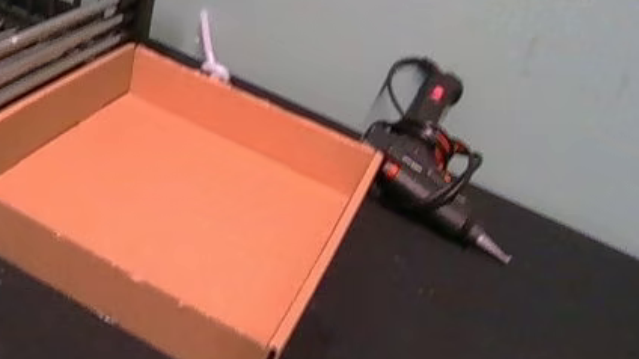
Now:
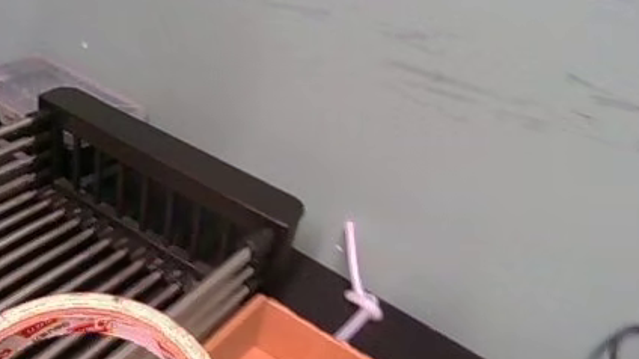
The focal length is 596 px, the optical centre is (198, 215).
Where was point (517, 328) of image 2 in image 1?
[329, 80]
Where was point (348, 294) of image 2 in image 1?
[204, 65]
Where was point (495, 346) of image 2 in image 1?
[314, 100]
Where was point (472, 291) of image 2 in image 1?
[296, 56]
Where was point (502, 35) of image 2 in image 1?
out of view
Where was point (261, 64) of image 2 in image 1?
out of view
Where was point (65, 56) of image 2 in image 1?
out of view
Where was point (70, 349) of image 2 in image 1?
out of view
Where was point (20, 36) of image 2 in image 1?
out of view
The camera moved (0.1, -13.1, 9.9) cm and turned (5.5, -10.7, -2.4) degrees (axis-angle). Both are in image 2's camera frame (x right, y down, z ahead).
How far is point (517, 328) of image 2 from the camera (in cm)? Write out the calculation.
Match in image 1: (329, 80)
Lens distortion: small
Corrected for the turn = (329, 80) rotated by (-5.5, 10.7, 2.4) degrees = (454, 141)
Parallax in y = 141 − 328 = -187 px
Pixels from centre = 141 − 215 = -74 px
Depth = (focal length × move down − pixels from centre × move ahead) ÷ parallax = (596 × (-13.1) − (-74) × 9.9) ÷ (-187) = (-7807.6 − (-732.6)) ÷ (-187) = -7075 ÷ (-187) = 37.8 cm
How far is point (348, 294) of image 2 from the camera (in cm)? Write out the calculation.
Match in image 1: (204, 65)
Lens distortion: small
Corrected for the turn = (204, 65) rotated by (-5.5, 10.7, 2.4) degrees = (321, 125)
Parallax in y = 125 − 294 = -169 px
Pixels from centre = 125 − 215 = -90 px
Depth = (focal length × move down − pixels from centre × move ahead) ÷ parallax = (596 × (-13.1) − (-90) × 9.9) ÷ (-169) = (-7807.6 − (-891)) ÷ (-169) = -6916.6 ÷ (-169) = 40.9 cm
